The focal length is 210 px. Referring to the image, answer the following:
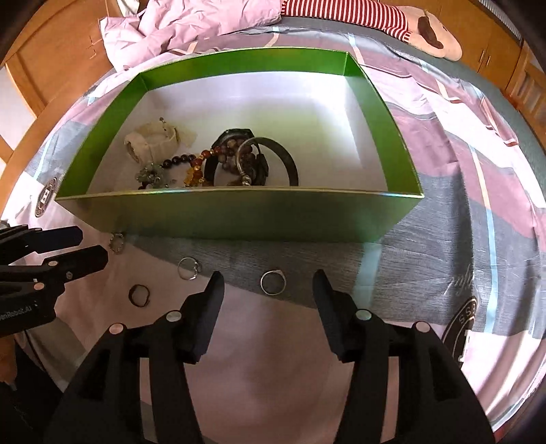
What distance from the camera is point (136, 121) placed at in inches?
8.33

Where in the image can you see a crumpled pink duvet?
(191, 24)

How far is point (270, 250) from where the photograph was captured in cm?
15.6

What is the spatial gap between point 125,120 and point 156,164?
97 millimetres

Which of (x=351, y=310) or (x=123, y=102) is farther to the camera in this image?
(x=123, y=102)

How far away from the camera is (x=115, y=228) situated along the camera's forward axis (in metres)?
0.16

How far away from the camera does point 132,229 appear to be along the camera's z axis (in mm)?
154

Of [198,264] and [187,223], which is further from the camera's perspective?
[198,264]

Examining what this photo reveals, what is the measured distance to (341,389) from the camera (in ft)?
0.36

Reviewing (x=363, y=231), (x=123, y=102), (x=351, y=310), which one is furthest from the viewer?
(x=123, y=102)

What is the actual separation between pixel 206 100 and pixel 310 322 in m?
0.28

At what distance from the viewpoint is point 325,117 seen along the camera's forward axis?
0.707ft

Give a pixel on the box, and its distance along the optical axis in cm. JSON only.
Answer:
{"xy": [238, 212], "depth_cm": 11.5}

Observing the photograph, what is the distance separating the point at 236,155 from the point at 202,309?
0.349 ft

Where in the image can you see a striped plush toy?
(375, 17)

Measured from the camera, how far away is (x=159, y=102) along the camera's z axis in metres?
0.24

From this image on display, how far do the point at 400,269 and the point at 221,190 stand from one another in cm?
14.5

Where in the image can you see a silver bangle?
(246, 153)

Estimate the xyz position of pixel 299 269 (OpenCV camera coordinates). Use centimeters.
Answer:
(2.1, 3.4, 14.9)

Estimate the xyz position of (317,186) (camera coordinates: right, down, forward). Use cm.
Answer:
(4.1, -3.1, 17.7)

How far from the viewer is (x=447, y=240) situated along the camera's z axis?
146 millimetres

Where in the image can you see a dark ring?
(139, 295)

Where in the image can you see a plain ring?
[273, 281]
